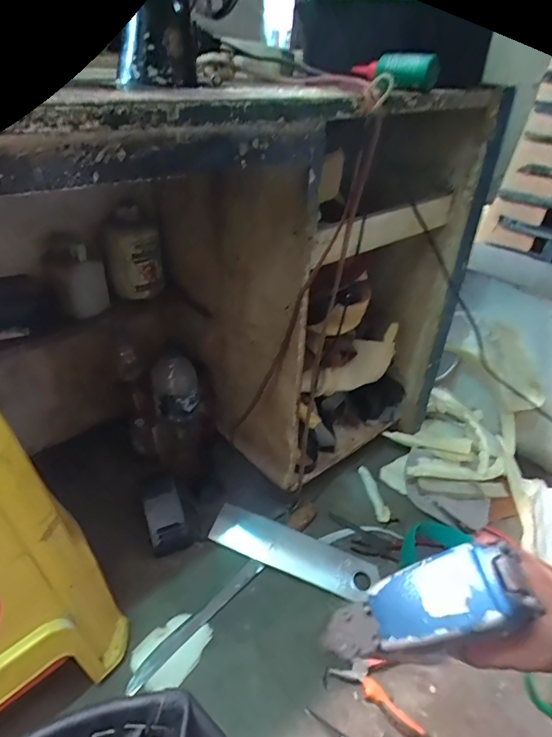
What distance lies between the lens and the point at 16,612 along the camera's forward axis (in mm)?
530

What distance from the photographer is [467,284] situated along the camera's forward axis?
1.002 m

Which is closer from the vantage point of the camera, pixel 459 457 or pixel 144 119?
pixel 144 119

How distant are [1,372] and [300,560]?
2.099ft

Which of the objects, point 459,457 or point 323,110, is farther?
point 459,457

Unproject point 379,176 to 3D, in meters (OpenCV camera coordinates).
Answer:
(0.133, -0.247, 0.590)

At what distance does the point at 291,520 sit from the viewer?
2.901 feet

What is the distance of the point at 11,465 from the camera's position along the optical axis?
46.2 centimetres

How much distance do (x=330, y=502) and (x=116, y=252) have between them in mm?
620

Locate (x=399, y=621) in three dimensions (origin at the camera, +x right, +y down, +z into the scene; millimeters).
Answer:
(77, 157, 286)

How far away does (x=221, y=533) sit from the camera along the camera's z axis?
2.757ft

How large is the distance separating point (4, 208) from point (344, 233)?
21.71 inches

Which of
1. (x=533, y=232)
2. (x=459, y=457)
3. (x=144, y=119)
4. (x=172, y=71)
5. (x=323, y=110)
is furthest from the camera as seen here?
(x=533, y=232)

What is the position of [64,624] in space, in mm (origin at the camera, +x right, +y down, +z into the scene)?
(-268, 325, 584)

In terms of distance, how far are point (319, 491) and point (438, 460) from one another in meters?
0.267

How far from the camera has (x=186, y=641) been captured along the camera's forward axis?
70.4cm

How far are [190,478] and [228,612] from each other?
10.82 inches

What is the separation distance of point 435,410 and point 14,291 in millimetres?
972

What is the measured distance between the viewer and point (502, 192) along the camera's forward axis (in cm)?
139.1

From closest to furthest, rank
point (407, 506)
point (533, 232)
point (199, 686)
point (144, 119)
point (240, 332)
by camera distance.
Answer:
point (144, 119) < point (199, 686) < point (240, 332) < point (407, 506) < point (533, 232)

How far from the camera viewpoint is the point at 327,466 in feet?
3.189

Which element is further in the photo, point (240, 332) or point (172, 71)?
point (240, 332)

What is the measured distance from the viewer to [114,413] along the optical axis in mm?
967
